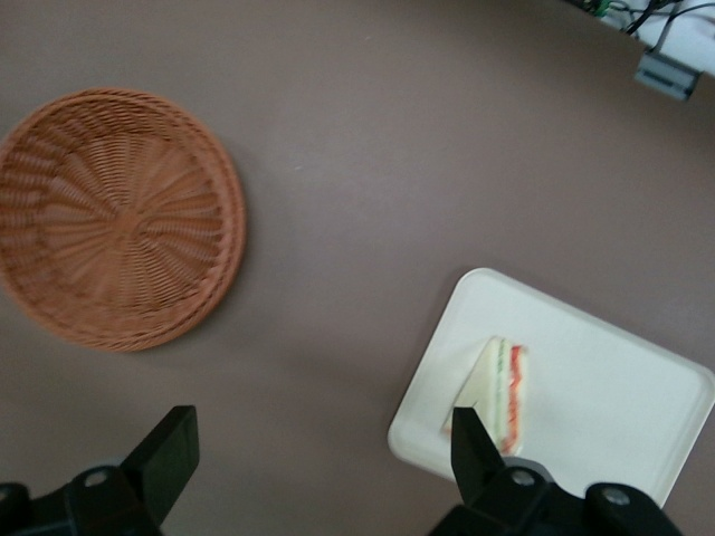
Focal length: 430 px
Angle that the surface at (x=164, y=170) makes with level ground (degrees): 1
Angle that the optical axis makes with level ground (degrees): 87
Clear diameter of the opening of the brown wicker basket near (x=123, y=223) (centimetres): 27.1
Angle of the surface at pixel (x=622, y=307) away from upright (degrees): 90
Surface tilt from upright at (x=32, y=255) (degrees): 37
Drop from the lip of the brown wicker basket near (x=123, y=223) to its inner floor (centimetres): 4.3
